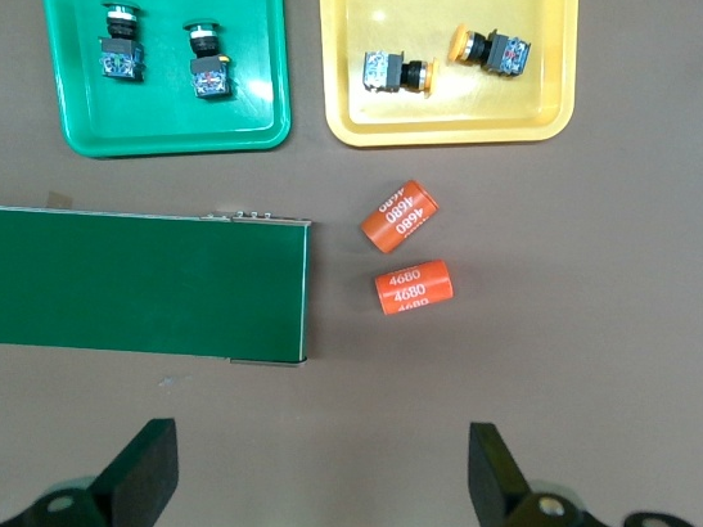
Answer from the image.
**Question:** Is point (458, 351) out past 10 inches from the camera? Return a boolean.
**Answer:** true

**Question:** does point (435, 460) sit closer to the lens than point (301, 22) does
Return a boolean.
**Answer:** false

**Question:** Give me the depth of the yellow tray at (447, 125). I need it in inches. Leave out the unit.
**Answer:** 21.6

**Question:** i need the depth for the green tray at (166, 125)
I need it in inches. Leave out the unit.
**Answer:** 22.2

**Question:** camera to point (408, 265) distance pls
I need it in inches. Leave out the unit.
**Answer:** 23.2

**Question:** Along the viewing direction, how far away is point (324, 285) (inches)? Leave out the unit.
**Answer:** 23.5

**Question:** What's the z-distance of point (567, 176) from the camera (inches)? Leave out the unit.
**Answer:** 22.0

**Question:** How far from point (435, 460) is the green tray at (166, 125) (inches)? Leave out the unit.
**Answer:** 20.6

